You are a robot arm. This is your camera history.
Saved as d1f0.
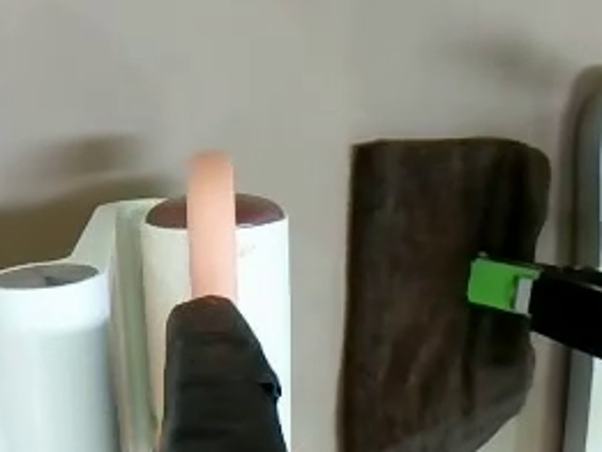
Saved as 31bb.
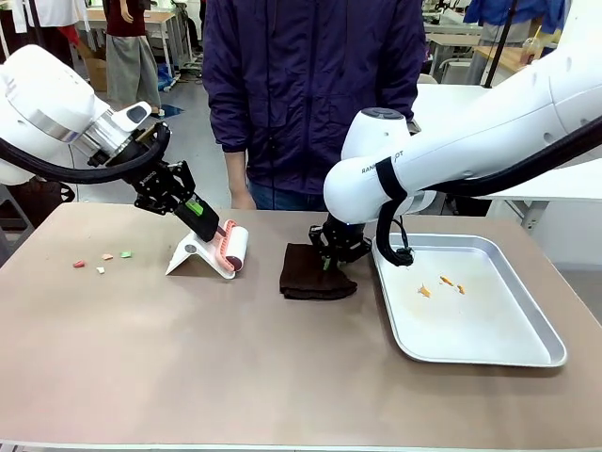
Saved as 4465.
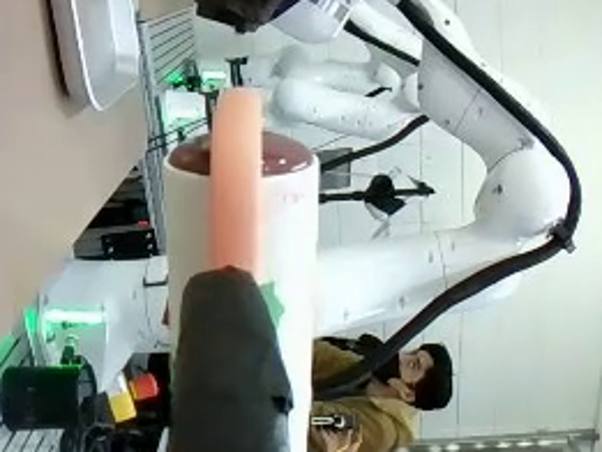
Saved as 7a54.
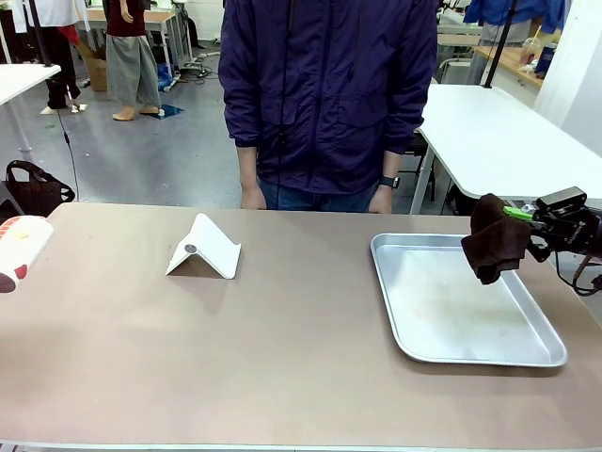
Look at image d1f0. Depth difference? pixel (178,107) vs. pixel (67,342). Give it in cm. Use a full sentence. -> The depth gap between pixel (67,342) and the farther pixel (178,107) is 12.5 cm.
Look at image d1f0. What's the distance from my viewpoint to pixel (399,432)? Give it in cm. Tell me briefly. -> Judging by eye, pixel (399,432) is 38.1 cm from the camera.
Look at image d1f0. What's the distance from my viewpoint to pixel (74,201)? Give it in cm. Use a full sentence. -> Seen from the camera, pixel (74,201) lies at a depth of 25.6 cm.
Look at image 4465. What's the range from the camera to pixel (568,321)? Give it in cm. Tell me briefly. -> Looking through the camera, pixel (568,321) is about 412.1 cm away.
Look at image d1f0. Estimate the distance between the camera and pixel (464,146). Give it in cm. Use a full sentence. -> Relative to the camera, pixel (464,146) sits at a depth of 39.8 cm.
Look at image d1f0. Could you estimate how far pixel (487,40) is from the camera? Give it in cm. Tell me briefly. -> The distance from the camera to pixel (487,40) is 41.8 cm.
